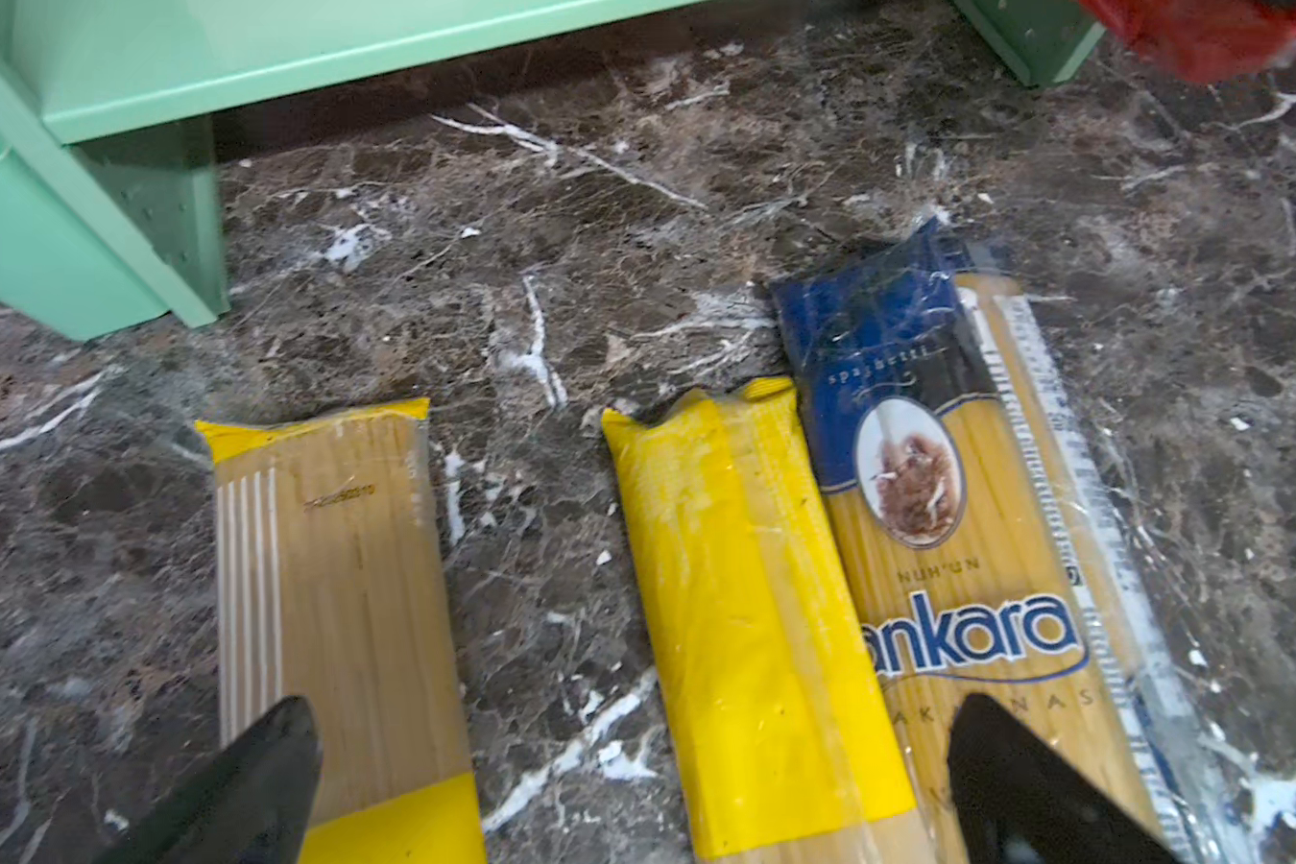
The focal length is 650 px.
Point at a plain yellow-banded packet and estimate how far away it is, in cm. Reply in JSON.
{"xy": [810, 838], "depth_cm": 20.4}
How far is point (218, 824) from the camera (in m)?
0.072
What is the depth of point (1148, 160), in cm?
38.7
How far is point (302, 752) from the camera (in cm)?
9.0
